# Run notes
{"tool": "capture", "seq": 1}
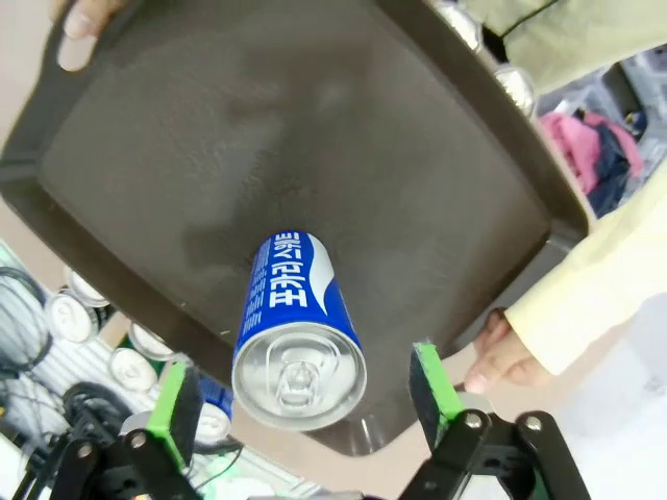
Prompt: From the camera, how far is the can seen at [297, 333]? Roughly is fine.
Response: 14cm

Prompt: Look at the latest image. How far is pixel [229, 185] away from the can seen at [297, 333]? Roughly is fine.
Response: 15cm

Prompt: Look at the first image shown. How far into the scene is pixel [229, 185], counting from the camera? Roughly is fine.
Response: 25cm

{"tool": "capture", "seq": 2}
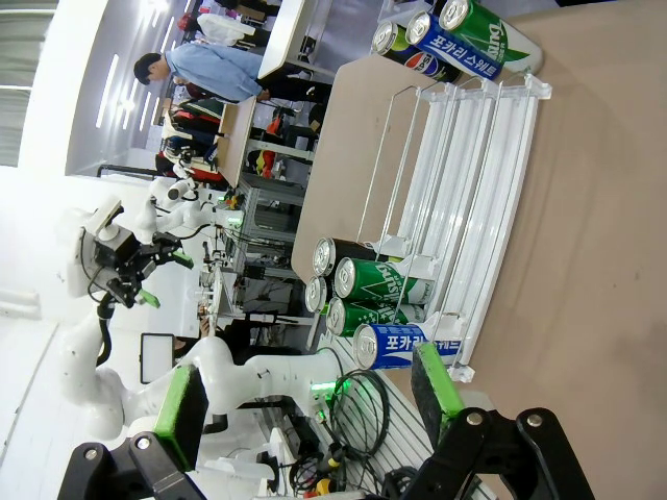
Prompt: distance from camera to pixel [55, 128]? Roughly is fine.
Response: 317cm

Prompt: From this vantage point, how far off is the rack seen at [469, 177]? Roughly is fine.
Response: 48cm

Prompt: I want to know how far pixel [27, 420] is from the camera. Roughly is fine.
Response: 225cm

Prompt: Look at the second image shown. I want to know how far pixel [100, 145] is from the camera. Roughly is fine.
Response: 454cm

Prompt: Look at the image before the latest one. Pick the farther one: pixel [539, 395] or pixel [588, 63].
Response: pixel [539, 395]

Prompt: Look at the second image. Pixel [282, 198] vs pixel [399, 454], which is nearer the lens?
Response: pixel [399, 454]

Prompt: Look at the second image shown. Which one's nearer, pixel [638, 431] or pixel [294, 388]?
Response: pixel [638, 431]

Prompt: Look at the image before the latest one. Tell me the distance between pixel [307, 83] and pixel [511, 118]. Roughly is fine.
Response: 15cm

